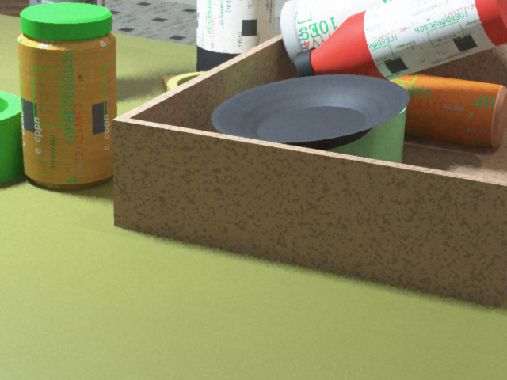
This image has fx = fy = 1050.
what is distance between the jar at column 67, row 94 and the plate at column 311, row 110 They're about 178 millimetres apart.
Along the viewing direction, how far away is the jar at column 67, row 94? That's 734 millimetres.
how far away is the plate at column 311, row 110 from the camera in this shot Maybe 775 millimetres.
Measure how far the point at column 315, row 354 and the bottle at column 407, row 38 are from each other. They're about 315 millimetres apart.
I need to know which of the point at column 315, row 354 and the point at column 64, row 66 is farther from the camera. The point at column 64, row 66 is the more distant one.
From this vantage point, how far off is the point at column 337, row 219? The camera is 636 millimetres from the point at column 337, row 219.
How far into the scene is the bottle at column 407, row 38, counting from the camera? Looks like 783 millimetres.
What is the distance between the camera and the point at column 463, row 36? About 769 millimetres from the camera.
